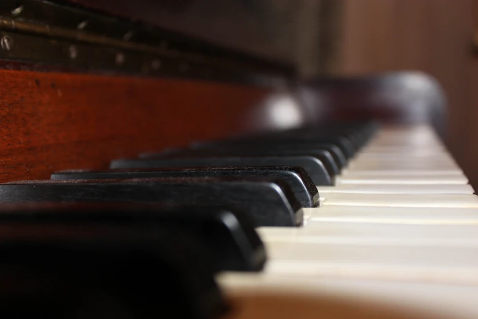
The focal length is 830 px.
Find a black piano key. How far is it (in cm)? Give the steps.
Position in the image: (276, 172)
Edges: (53, 173), (313, 183)
Size in the image = sqrt((313 - 53)**2 + (183 - 173)**2) = 260 px
Real size ~ 8.5 cm
Depth = focal length * real size / size in the image = 830 * 8.5 / 260 = 27.1 cm
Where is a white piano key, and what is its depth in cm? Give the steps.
Position in the image: (396, 189)
Edges: (318, 189), (472, 187)
Size in the image = sqrt((472 - 318)**2 + (189 - 187)**2) = 154 px
Real size ~ 5.5 cm
Depth = focal length * real size / size in the image = 830 * 5.5 / 154 = 29.6 cm
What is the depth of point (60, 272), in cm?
18.2
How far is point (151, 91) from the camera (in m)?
0.387
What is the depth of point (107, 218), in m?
0.206
